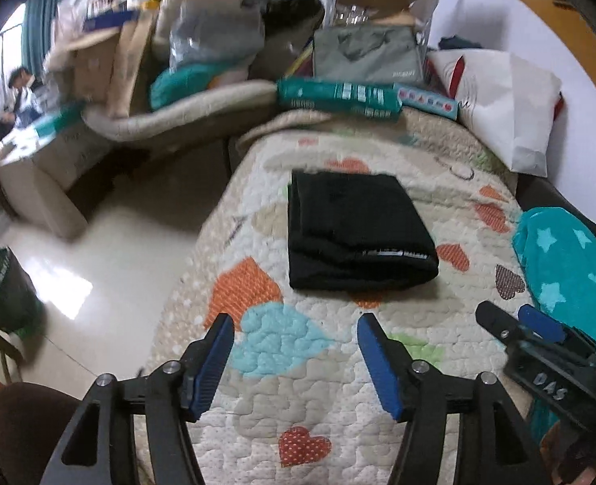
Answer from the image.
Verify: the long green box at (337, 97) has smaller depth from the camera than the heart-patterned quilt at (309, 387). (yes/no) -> no
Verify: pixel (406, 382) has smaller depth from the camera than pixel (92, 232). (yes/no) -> yes
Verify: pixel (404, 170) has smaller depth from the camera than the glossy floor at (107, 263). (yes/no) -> yes
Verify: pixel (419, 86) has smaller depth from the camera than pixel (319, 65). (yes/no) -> yes
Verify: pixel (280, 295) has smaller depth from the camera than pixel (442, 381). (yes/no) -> no
